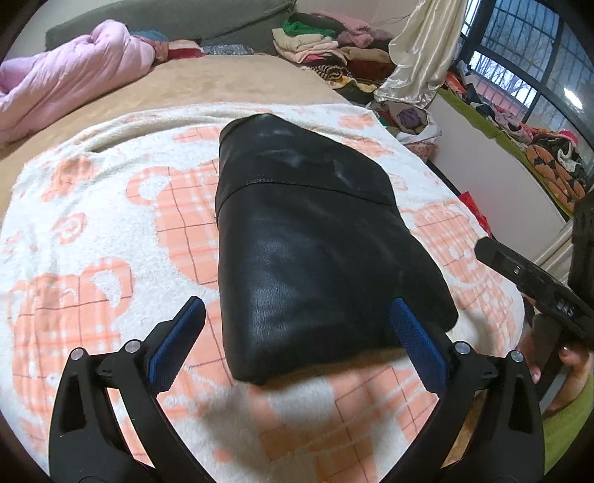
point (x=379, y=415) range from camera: 167 mm
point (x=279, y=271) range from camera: 149 mm
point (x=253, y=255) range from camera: 154 mm
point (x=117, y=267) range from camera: 197 mm
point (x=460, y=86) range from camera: 1197 mm
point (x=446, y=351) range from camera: 62 mm
